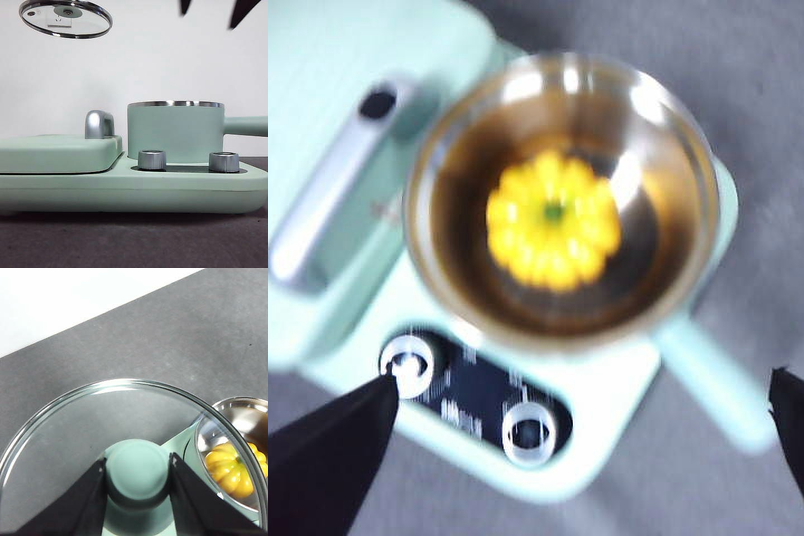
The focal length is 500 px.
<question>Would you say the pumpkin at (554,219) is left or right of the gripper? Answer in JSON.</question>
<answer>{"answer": "left"}</answer>
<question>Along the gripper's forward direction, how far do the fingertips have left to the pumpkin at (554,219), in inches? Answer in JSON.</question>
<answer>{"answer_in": 6.5}</answer>
